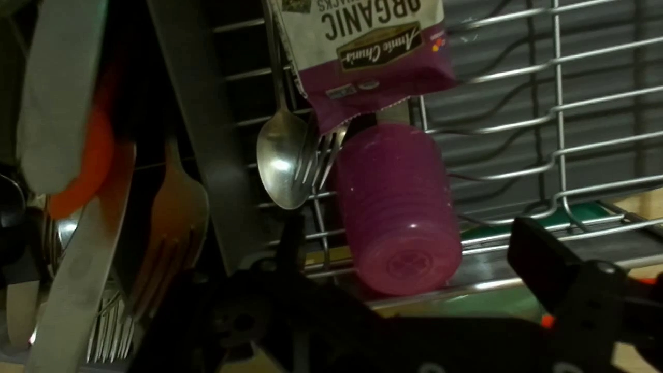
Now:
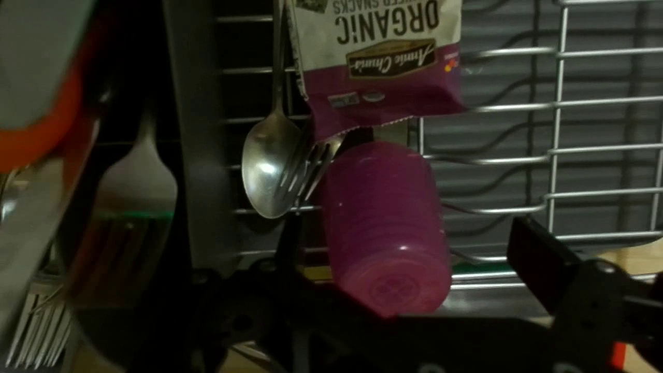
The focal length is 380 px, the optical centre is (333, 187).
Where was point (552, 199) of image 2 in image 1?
[562, 155]
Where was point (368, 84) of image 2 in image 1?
[361, 74]
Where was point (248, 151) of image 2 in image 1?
[261, 151]
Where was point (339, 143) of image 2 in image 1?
[344, 131]
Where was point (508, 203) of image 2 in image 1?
[519, 164]
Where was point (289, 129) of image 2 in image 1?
[296, 124]
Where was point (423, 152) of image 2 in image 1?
[427, 127]
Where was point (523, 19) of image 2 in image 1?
out of view
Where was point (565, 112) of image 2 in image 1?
[567, 66]
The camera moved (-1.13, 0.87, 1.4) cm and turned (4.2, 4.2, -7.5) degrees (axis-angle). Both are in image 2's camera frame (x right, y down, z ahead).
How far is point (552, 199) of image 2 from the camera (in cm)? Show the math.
Same point in image 1: (562, 155)
Lens distortion: small
Corrected for the turn = (562, 155) rotated by (-4.2, -4.2, 7.5) degrees = (526, 211)
Parallax in x = 526 - 552 = -26 px
Pixels from centre = 526 - 333 = 193 px
Depth = (focal length × move right - pixels from centre × move ahead) / parallax = (380 × (-1.13) - 193 × 1.4) / (-26) = (-429.4 - 270.2) / (-26) = -699.6 / (-26) = 26.9 cm
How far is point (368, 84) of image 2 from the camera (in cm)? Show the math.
Same point in image 1: (361, 74)
Lens distortion: small
Corrected for the turn = (361, 74) rotated by (-4.2, -4.2, 7.5) degrees = (345, 107)
Parallax in x = 345 - 368 = -23 px
Pixels from centre = 345 - 333 = 12 px
Depth = (focal length × move right - pixels from centre × move ahead) / parallax = (380 × (-1.13) - 12 × 1.4) / (-23) = (-429.4 - 16.8) / (-23) = -446.2 / (-23) = 19.4 cm
